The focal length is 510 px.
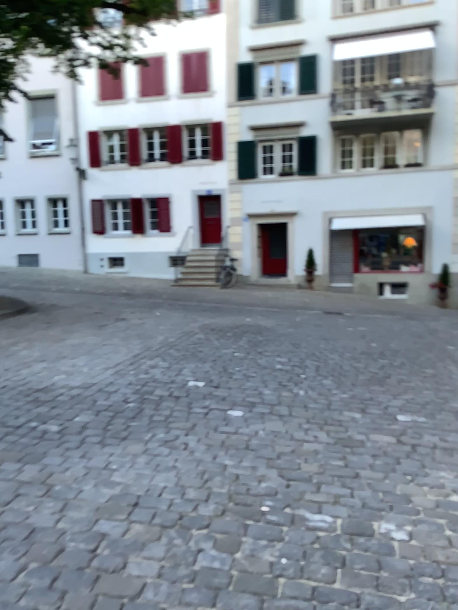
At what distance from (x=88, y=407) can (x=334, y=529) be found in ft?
7.71

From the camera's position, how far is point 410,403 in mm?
4402

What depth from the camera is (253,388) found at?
4.77 meters

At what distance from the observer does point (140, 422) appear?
12.4 ft

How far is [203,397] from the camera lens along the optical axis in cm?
444

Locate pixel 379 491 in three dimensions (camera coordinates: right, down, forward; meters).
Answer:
(0.83, 1.05, 2.76)

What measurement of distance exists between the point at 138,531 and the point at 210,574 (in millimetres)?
444

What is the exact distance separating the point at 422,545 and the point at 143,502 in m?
1.34

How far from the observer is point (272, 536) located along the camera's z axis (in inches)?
90.9

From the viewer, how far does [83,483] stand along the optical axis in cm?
277

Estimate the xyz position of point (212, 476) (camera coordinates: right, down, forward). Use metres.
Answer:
(-0.09, 1.02, 2.90)

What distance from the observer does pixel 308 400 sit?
175 inches

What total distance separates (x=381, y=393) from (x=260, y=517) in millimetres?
2551

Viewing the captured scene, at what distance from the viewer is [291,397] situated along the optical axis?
450cm

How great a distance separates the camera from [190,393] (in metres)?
4.57

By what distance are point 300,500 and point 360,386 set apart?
95.8 inches

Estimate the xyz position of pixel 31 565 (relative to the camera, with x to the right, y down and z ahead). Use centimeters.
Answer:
(-80, 109, 206)
